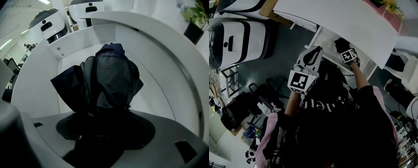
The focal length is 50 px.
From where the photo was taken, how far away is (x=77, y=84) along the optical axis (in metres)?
0.07

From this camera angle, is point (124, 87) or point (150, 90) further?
point (150, 90)

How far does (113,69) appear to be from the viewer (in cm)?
7.4

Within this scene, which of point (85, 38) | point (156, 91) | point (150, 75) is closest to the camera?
point (156, 91)

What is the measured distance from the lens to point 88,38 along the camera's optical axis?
15.04 inches

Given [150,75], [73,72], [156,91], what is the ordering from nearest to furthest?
[73,72] → [156,91] → [150,75]

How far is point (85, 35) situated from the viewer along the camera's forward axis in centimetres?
35.3

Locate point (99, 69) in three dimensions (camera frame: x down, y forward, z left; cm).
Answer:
(-2.1, 7.5, 0.6)

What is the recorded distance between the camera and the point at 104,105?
6.8 cm

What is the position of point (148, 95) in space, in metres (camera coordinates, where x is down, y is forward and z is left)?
(0.064, 0.247, -0.237)

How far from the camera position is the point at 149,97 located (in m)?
0.24

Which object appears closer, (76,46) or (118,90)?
(118,90)

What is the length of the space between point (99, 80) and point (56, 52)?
583mm

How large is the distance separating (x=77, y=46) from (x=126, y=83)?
0.54 metres

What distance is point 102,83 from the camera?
0.233 feet

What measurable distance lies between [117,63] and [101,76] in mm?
31

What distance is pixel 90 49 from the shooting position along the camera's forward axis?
0.41m

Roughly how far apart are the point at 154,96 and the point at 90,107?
0.34 m

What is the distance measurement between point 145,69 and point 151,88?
0.13 meters

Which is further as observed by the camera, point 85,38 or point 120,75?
point 85,38

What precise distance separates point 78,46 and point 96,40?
170mm

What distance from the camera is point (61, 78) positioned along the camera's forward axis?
6.4 centimetres

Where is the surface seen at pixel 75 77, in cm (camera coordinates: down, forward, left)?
(-0.9, 6.9, 3.9)
